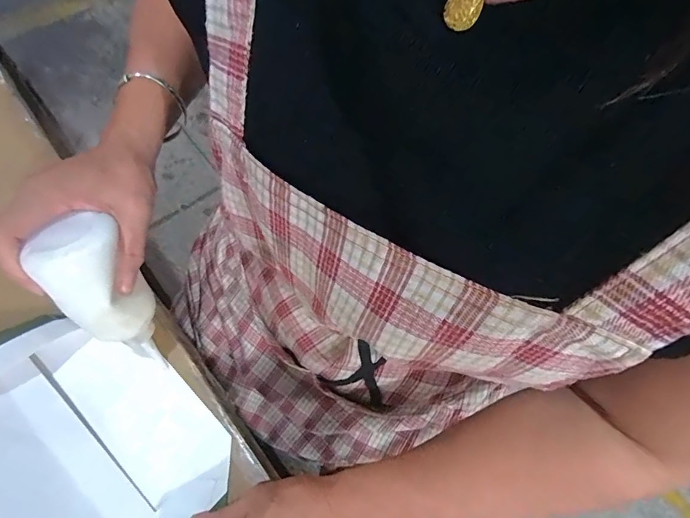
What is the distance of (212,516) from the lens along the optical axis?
0.303m

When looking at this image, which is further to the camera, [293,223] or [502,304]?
[293,223]

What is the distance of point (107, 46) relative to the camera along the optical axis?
140.3cm

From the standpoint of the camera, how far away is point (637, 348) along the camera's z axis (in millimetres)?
155

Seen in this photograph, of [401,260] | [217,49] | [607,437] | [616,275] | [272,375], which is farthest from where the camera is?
[272,375]

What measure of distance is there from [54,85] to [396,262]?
1.561 meters

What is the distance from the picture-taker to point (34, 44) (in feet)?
4.457

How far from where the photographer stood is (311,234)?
0.666 ft

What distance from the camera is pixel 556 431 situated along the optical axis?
269mm

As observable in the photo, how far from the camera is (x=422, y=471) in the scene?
0.274m

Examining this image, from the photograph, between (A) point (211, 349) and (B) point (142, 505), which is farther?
(A) point (211, 349)

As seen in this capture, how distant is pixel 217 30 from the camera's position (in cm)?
19.2

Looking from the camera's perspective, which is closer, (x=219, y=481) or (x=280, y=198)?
(x=280, y=198)

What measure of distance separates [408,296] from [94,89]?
153.1 cm

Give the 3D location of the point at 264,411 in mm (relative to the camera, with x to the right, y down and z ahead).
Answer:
(-115, 216, 524)

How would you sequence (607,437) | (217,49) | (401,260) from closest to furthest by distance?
(401,260), (217,49), (607,437)

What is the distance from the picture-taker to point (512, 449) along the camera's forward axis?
0.268 m

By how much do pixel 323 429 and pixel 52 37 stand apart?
1.764 metres

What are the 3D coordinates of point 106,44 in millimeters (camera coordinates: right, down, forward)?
(-882, -782, 1400)

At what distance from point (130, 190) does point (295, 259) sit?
0.143 meters

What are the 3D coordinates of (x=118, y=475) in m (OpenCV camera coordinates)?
(-0.196, 0.188, 0.306)

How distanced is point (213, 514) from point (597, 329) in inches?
12.38

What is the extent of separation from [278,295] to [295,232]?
0.460 ft
